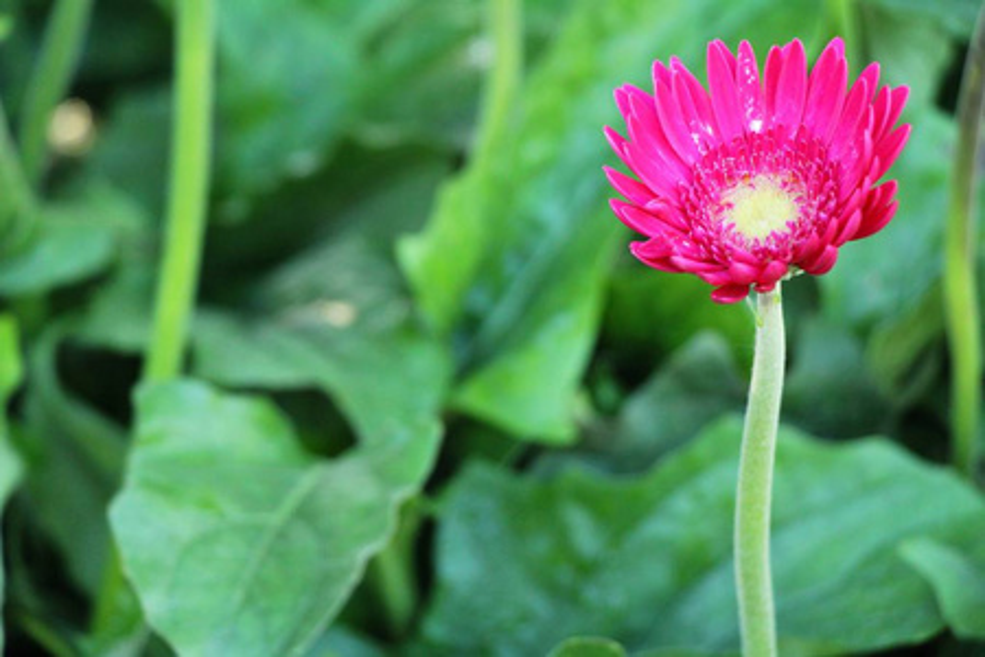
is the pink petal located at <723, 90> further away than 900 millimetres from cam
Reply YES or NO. NO
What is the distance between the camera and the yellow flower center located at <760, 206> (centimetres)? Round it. 60 centimetres
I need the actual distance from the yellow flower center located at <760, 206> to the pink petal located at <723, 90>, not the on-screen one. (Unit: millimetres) 37 millimetres
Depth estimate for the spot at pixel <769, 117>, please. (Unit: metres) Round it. 0.61 metres
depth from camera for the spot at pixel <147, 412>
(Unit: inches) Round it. 32 inches
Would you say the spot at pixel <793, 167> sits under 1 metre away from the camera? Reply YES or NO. YES
